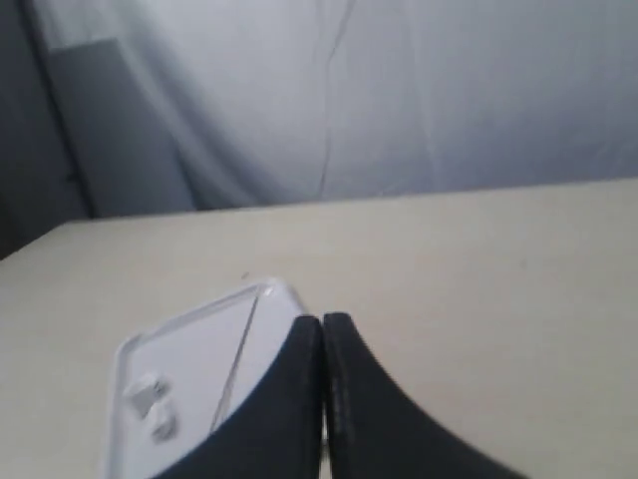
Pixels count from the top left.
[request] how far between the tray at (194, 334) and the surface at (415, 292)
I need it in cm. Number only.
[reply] 24.7
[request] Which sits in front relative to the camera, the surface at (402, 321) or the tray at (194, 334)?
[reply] surface at (402, 321)
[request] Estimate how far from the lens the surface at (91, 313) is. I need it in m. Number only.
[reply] 0.673
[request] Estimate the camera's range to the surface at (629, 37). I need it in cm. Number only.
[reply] 60.0
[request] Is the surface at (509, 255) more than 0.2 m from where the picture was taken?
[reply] Yes.
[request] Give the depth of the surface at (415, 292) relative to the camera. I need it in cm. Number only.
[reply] 51.1
